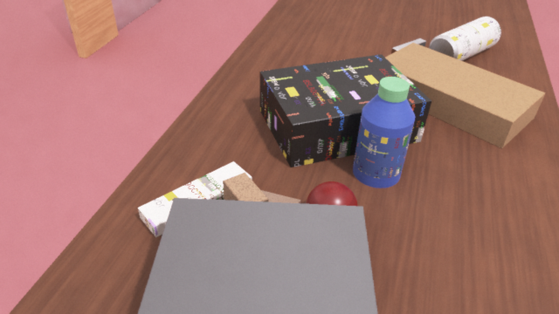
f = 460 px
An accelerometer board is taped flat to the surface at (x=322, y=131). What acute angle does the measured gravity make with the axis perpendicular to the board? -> ~90 degrees
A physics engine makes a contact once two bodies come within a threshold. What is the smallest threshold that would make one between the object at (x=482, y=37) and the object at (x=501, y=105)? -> ~3.0cm
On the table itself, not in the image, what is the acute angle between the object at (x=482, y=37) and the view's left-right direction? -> ~39 degrees
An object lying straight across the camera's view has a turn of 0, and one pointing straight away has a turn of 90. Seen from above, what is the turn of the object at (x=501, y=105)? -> ~45 degrees
